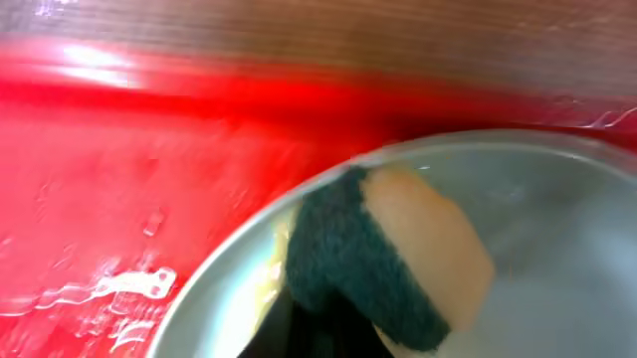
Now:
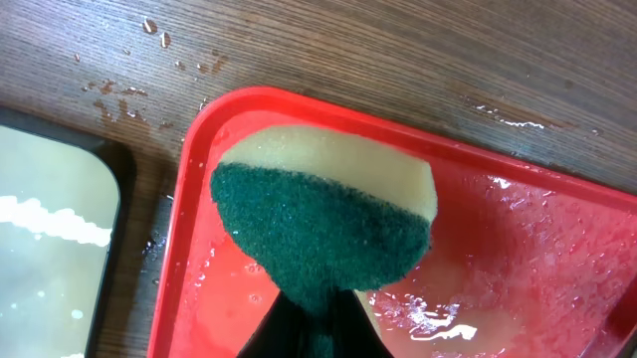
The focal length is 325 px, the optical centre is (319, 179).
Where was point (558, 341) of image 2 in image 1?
out of view
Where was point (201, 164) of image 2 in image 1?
out of view
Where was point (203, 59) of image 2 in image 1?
out of view
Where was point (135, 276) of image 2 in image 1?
out of view
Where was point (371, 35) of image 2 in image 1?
out of view
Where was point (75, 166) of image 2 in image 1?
out of view
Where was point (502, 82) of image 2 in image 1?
out of view
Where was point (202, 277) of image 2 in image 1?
out of view
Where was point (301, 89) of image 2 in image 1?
out of view
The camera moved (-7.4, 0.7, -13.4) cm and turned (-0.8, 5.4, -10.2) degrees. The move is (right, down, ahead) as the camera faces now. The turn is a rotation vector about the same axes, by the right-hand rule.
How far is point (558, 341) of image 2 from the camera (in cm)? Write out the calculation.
Match in image 1: out of view, so can't triangulate
Depth by eye ~ 30.6 cm
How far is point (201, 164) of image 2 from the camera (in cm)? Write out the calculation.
Match in image 1: out of view, so can't triangulate
Depth by eye ~ 20.8 cm
